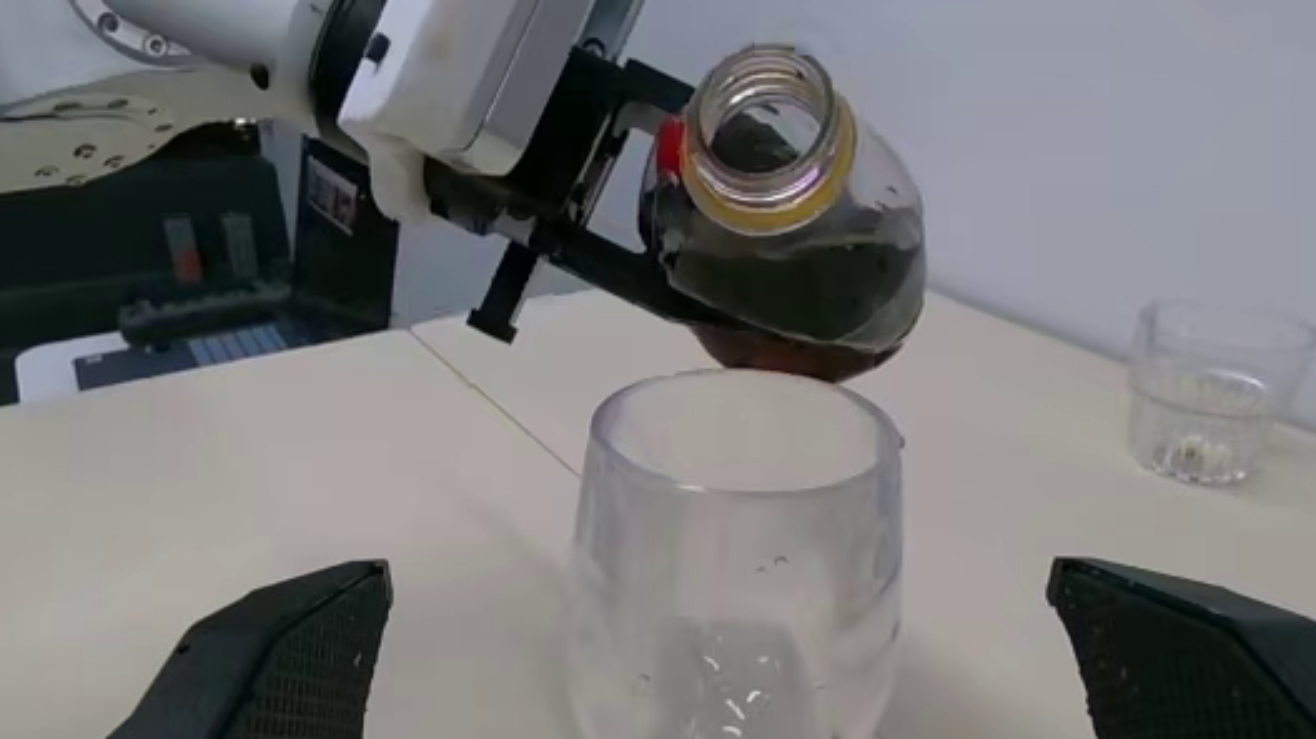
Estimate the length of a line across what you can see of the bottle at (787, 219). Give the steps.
True size ≈ 5.2 cm
Edges: (674, 285), (895, 157)
Size in the image = √((895 − 674)² + (285 − 157)²) = 255 px
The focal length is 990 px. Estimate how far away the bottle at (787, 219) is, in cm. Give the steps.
Depth = focal length × true size ÷ size in the image = 990 × 5.2 ÷ 255 = 20.2 cm
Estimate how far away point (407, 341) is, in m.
0.72
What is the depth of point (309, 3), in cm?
22.6
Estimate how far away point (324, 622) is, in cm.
8.5
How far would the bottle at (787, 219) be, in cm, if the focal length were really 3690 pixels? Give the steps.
Depth = focal length × true size ÷ size in the image = 3690 × 5.2 ÷ 255 = 75.2 cm
